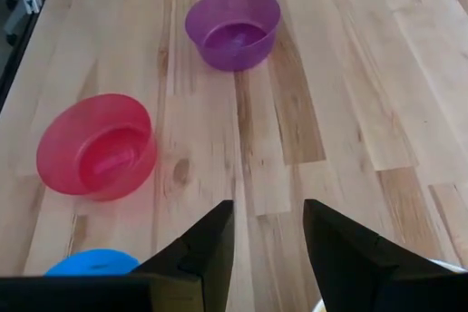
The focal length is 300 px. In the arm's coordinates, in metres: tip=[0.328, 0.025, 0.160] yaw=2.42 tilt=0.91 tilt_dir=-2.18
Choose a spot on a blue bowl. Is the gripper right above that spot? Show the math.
Blue bowl: pixel (97, 262)
Spot straight below the gripper: (286, 284)
Offset right in the picture ≈ -0.153 m
Offset up in the picture ≈ 0.013 m
Picture right, in the arm's axes = (cos(yaw), sin(yaw)) = (cos(2.42), sin(2.42)) = (-0.751, 0.661)
Picture up, in the arm's axes = (-sin(yaw), cos(yaw)) = (-0.661, -0.751)
Move = offset right × picture right + offset up × picture up = -0.153 × (-0.751, 0.661) + 0.013 × (-0.661, -0.751) = (0.106, -0.111) m
Goal = tip + move = (0.328, 0.025) + (0.106, -0.111) = (0.434, -0.086) m
Length of the move = √(0.106² + (-0.111)²) = 0.153 m
Lined up (within 0.02 m)? 0.153 ≥ 0.02, so no
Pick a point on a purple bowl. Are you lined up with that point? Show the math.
Purple bowl: pixel (232, 23)
Spot straight below the gripper: (286, 284)
Offset right in the picture ≈ -0.052 m
Offset up in the picture ≈ 0.343 m
Picture right, in the arm's axes = (cos(yaw), sin(yaw)) = (cos(2.42), sin(2.42)) = (-0.751, 0.661)
Picture up, in the arm's axes = (-sin(yaw), cos(yaw)) = (-0.661, -0.751)
Move = offset right × picture right + offset up × picture up = -0.052 × (-0.751, 0.661) + 0.343 × (-0.661, -0.751) = (-0.188, -0.292) m
Goal = tip + move = (0.328, 0.025) + (-0.188, -0.292) = (0.140, -0.267) m
Length of the move = √((-0.188)² + (-0.292)²) = 0.347 m
Lined up (within 0.02 m)? 0.347 ≥ 0.02, so no
